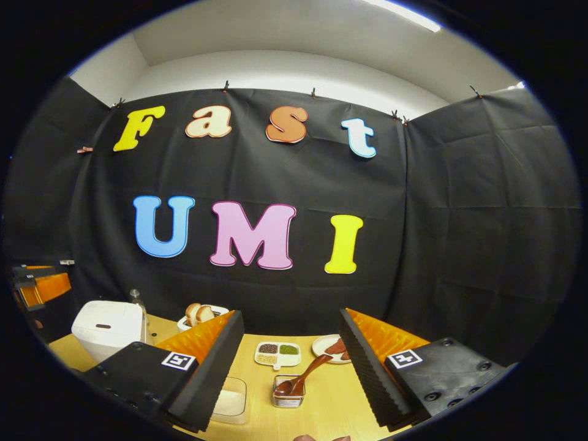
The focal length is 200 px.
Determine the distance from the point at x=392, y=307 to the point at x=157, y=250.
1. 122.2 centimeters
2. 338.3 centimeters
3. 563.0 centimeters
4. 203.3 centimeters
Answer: 1
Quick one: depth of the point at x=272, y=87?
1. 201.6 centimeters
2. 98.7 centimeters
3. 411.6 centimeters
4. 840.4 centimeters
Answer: 2
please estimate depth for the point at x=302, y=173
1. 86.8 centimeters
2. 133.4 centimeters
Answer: 1
